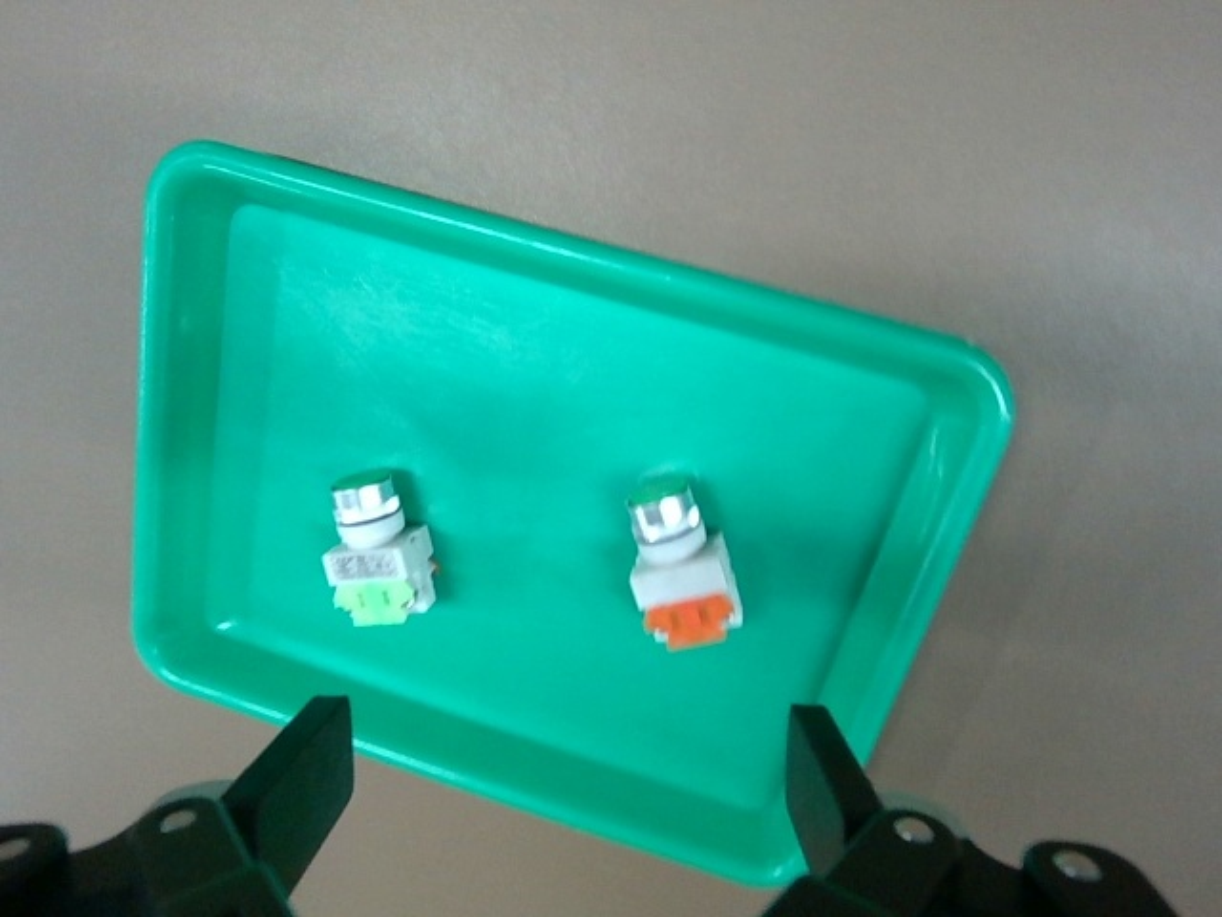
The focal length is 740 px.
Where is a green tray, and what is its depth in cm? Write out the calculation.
Position in the image: (340, 323)
Opposite edges: (140, 415), (925, 631)
Size in the image = √((925 - 140)² + (631 - 415)²) = 814 px
Real size ≈ 33.3 cm
Distance from the camera = focal length · real size / size in the image = 740 · 33.3 / 814 = 30.3 cm
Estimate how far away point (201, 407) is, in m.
0.328
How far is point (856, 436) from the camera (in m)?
0.290
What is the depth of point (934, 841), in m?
0.101
